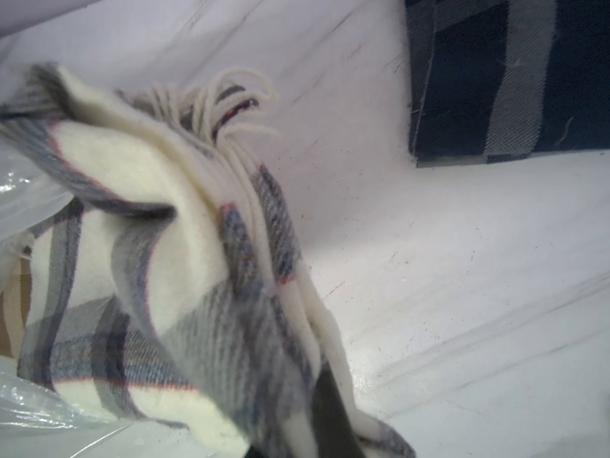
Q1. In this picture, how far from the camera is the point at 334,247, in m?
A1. about 0.289 m

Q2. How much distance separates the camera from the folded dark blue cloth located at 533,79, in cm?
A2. about 19.9 cm

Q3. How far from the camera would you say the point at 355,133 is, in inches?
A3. about 11.1 in

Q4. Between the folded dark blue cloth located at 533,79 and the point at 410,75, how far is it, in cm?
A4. about 10.5 cm

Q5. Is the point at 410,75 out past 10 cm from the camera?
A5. yes

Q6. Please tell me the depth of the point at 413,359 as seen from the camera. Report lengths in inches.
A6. about 10.9 in

